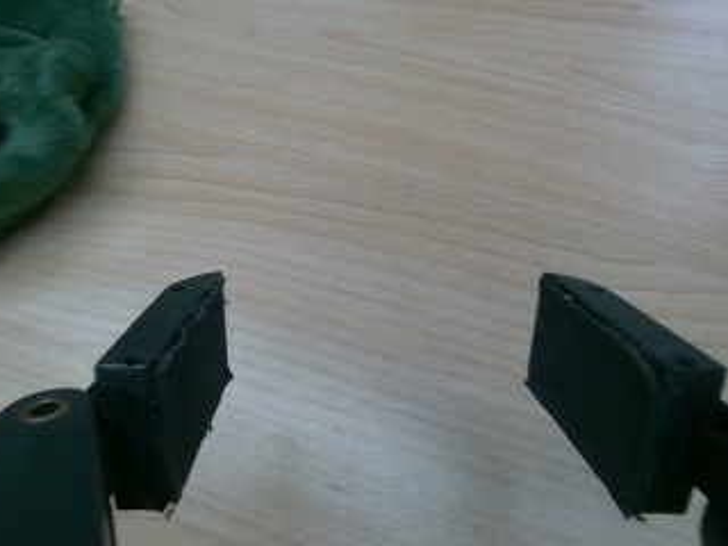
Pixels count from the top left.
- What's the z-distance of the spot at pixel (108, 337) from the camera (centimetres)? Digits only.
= 14.8
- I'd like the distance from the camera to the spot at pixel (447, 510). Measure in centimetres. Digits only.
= 12.1
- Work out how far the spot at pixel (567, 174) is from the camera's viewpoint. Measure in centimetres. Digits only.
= 18.2
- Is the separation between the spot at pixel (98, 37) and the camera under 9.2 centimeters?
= no
